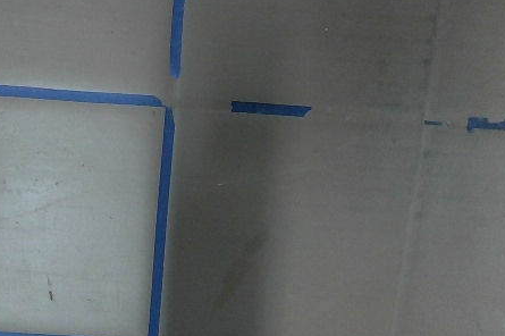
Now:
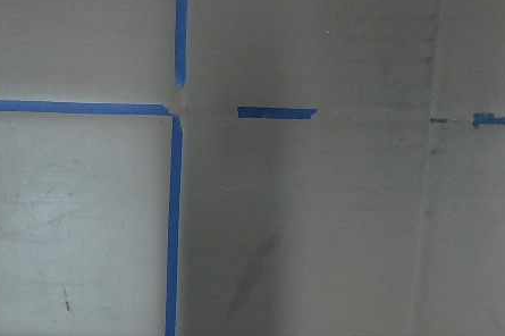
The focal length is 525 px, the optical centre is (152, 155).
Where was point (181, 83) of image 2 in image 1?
[175, 75]
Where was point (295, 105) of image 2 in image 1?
[290, 101]
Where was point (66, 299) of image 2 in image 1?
[49, 288]
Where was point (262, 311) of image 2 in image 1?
[248, 308]
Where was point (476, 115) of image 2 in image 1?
[470, 119]
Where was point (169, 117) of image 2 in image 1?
[162, 108]
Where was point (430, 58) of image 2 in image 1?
[427, 60]
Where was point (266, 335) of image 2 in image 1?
[250, 332]
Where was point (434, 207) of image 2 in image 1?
[423, 209]
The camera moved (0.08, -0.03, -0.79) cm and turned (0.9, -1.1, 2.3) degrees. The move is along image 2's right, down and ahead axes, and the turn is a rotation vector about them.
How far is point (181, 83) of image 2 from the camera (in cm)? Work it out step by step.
Same point in image 1: (175, 75)
Lens distortion: small
With the camera's turn undone = (175, 75) rotated by (-0.9, 1.1, -2.3) degrees = (182, 82)
Shift in x = 182 − 181 = 1 px, too small to triangulate
Estimated depth ≈ 48.9 cm
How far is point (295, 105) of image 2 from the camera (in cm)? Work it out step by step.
Same point in image 1: (290, 101)
Lens distortion: small
With the camera's turn undone = (290, 101) rotated by (-0.9, 1.1, -2.3) degrees = (298, 103)
Shift in x = 298 − 295 = 3 px, too small to triangulate
Estimated depth ≈ 49.1 cm
